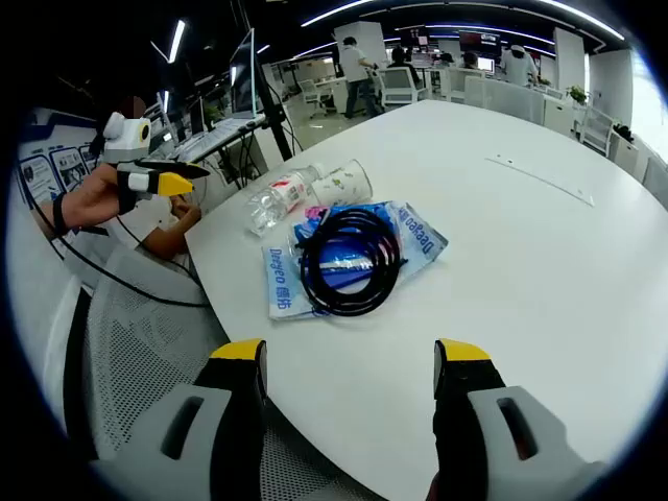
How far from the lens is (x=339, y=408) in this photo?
156 mm

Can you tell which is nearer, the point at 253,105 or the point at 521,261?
the point at 521,261

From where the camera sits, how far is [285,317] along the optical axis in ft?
0.738

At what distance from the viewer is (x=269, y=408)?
6.37 inches

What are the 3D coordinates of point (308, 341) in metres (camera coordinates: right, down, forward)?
(-0.036, 0.101, 0.210)

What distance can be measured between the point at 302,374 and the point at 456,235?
24.9 centimetres

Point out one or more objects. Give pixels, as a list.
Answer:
- grey mesh office chair (136, 344)

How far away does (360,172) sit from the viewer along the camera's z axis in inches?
12.26

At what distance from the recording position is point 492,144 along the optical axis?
446 millimetres

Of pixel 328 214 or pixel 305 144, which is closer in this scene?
pixel 328 214

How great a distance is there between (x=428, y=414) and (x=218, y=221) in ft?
1.592

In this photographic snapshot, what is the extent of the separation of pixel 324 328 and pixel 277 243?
16.3 cm

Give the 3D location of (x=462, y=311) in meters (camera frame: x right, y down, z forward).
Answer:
(0.122, 0.069, 0.196)

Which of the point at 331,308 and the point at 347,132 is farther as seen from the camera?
the point at 347,132

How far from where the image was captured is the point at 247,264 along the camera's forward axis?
309 mm

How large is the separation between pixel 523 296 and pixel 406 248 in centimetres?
15.6

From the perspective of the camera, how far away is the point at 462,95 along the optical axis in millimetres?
1730

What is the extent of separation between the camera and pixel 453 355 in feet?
0.264
